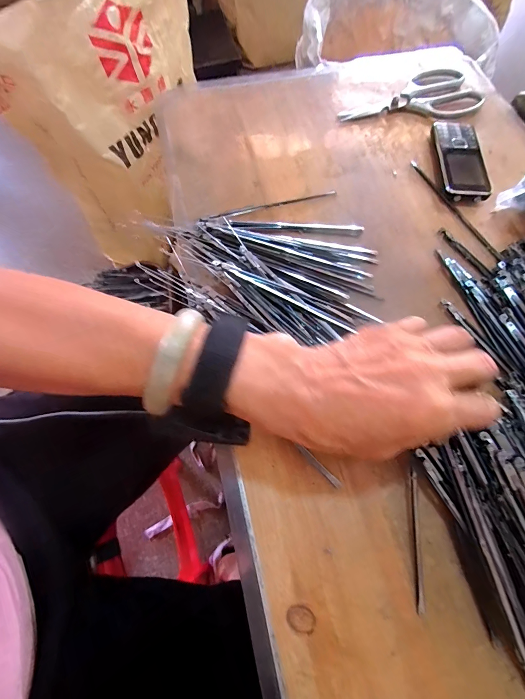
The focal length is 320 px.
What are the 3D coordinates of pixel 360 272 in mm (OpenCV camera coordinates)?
(105, -83, 347)

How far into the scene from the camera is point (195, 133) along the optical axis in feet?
1.41

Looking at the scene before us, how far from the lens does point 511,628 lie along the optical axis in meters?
0.22

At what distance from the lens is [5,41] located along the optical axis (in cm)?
46.6

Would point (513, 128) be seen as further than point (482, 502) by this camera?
Yes

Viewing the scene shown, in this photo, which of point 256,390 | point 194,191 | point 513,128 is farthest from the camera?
point 513,128

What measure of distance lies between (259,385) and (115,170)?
0.71 m

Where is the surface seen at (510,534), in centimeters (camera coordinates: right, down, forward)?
(17.8, 13.3, 23.3)

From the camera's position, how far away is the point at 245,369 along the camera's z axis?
0.18m

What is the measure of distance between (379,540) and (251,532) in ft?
0.33

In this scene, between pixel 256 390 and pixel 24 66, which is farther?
pixel 24 66

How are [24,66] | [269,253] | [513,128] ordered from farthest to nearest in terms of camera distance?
1. [24,66]
2. [513,128]
3. [269,253]

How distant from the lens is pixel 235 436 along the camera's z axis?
0.728 feet

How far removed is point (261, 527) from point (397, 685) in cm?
13.3

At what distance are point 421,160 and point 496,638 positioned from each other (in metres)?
0.48

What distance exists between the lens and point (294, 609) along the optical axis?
0.767 ft

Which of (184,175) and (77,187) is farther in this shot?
(77,187)

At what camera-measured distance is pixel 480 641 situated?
0.23 metres

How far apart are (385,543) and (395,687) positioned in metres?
0.09

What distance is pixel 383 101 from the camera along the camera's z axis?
17.47 inches

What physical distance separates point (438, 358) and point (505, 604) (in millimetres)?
188

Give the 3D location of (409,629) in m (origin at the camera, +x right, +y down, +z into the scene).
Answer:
(0.105, 0.200, 0.231)

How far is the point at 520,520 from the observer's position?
23.1 cm
